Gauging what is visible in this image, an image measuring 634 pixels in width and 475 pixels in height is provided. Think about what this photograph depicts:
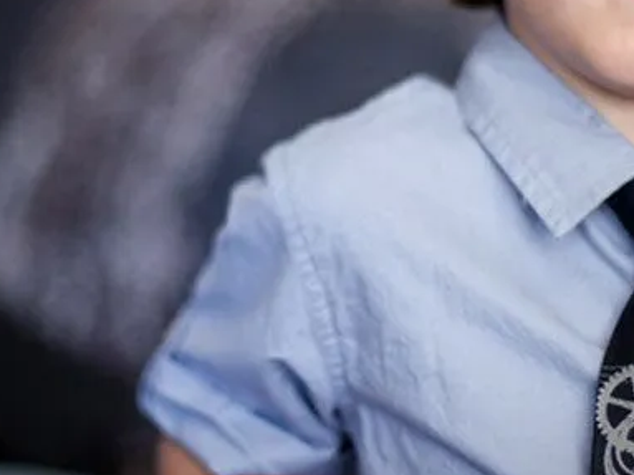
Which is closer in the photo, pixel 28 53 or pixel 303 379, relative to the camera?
pixel 303 379

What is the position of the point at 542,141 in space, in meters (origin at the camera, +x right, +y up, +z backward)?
(0.11, 0.05, -0.72)

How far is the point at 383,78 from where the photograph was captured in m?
1.21

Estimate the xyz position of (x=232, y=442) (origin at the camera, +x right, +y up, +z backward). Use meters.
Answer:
(-0.04, -0.10, -0.76)

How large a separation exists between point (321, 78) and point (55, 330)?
396 millimetres

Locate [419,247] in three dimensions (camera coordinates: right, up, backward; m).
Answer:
(0.05, 0.00, -0.71)

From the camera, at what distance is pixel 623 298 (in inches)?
28.0

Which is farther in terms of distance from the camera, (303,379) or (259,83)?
(259,83)

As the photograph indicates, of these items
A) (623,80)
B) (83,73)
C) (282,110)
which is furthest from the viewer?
(83,73)

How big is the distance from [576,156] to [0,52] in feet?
4.12

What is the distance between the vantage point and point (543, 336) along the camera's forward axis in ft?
2.28

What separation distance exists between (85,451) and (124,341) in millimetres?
147

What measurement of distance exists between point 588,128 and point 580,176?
3cm

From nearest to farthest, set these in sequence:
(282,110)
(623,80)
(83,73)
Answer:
(623,80) < (282,110) < (83,73)

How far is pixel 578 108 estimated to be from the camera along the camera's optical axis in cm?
73

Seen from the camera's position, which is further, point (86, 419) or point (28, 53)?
point (28, 53)

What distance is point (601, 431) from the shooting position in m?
0.66

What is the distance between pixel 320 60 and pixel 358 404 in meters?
0.62

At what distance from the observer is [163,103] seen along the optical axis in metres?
1.47

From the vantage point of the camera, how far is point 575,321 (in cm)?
70

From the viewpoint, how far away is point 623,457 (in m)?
0.66

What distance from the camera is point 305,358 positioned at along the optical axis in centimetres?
73

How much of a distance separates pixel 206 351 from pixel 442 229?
0.44 feet
